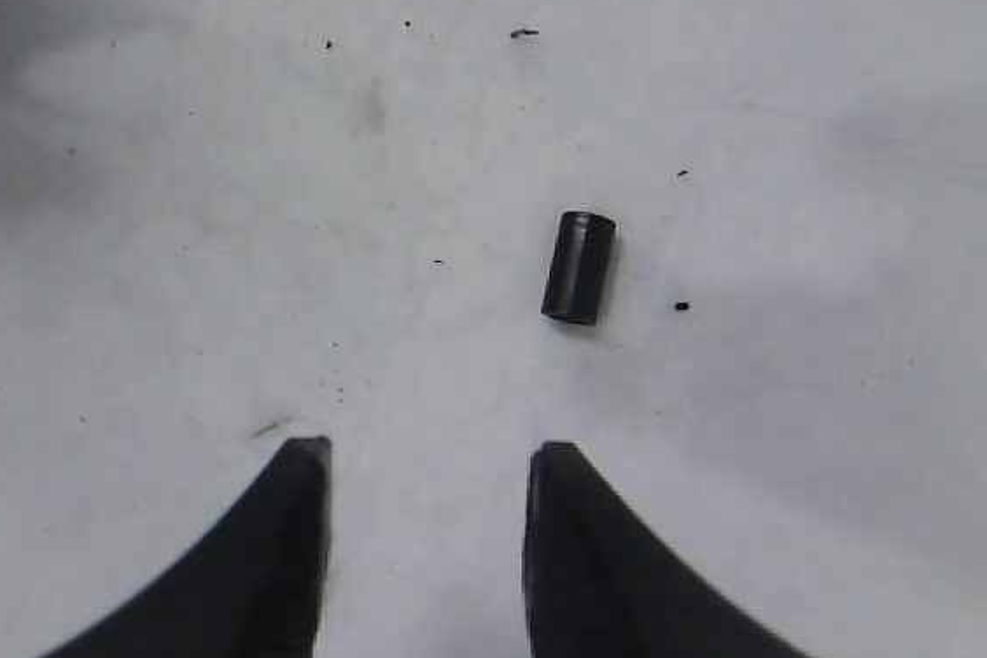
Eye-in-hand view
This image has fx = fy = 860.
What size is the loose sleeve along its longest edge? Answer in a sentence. The estimate for the length of the loose sleeve is 0.04 m.
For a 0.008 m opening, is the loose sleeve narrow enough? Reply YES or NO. NO
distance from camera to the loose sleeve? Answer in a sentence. From where the picture was taken, the loose sleeve is about 0.27 m away.
